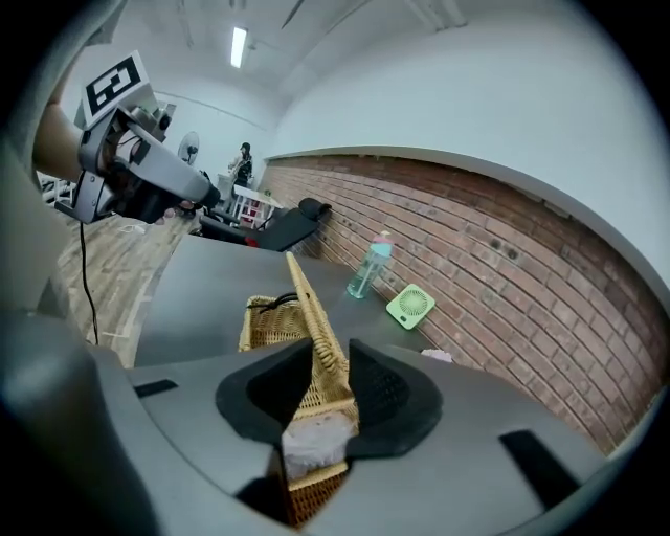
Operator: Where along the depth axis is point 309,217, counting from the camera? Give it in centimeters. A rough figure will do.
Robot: 111
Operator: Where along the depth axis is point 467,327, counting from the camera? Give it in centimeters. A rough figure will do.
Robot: 47
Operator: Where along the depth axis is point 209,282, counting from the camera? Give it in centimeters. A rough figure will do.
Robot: 33
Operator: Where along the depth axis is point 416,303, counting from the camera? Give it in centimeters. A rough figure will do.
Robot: 59
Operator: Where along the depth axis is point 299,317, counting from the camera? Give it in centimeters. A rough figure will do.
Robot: 27
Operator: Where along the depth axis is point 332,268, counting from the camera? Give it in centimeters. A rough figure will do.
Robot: 79
